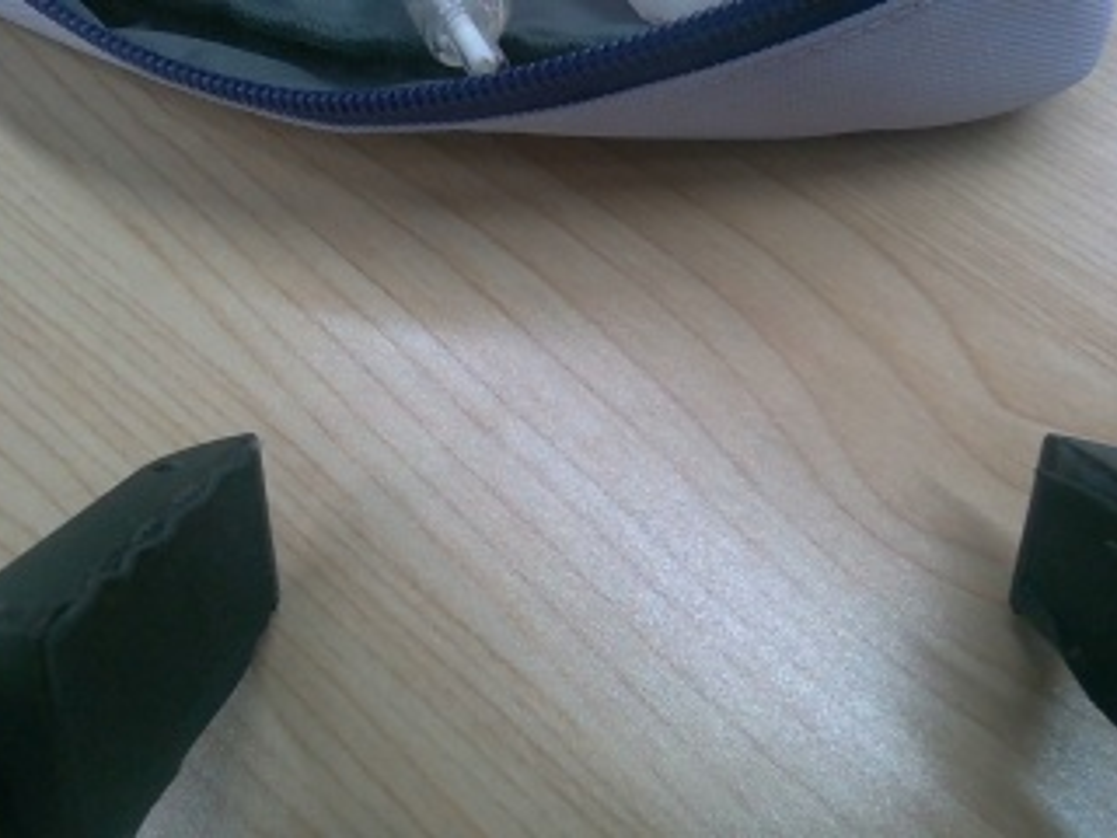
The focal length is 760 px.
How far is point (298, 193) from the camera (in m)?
0.126
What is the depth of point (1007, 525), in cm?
10.0
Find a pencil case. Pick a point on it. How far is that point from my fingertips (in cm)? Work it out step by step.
Where the fingertips would meet: at (634, 462), depth ~ 11.2 cm
Pencil case: at (769, 68), depth ~ 10.0 cm
Ahead = object depth - fingertip depth = 10.0 - 11.2 = -1.2 cm
Right of the fingertips ~ 1.7 cm
Down from the fingertips ~ -5.3 cm
Straight-line distance = sqrt(ahead**2 + right**2 + down**2) = sqrt((-1.2)**2 + 1.7**2 + (-5.3)**2) = 5.7 cm
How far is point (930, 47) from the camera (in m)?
0.104
